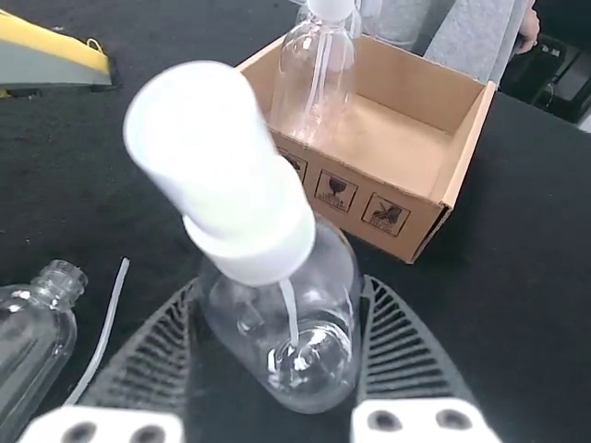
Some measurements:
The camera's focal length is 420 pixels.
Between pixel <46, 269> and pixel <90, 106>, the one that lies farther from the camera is pixel <90, 106>.
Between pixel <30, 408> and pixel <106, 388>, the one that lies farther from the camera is pixel <30, 408>.
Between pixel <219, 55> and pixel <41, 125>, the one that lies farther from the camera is pixel <219, 55>.
